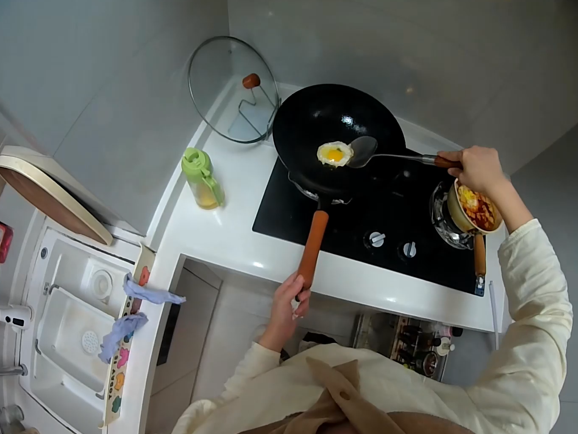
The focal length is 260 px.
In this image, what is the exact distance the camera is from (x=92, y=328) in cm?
60.7

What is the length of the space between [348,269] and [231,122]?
1.767 ft

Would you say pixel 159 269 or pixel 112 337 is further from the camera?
pixel 159 269

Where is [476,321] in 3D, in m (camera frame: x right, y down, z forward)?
(0.573, 0.299, 0.596)

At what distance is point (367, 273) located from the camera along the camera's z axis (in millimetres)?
609

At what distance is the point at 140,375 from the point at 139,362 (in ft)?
0.108

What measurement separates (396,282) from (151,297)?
1.940 feet

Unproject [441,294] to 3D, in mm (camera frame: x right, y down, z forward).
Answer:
(417, 201, 602)

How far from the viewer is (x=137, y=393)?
442 millimetres

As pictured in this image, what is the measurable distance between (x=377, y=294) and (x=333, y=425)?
0.435 m

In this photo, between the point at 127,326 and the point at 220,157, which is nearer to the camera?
the point at 127,326

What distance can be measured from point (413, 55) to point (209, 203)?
0.864m

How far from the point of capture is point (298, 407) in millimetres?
232

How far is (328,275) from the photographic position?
60.5cm

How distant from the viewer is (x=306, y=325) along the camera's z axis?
1286 mm

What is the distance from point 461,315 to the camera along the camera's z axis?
0.592 meters

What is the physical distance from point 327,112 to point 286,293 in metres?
0.451

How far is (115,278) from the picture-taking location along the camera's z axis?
73.6 centimetres

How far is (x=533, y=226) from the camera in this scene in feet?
0.805

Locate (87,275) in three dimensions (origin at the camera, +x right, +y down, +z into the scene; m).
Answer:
(-0.721, 0.180, 0.708)

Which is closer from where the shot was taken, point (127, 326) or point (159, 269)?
point (127, 326)
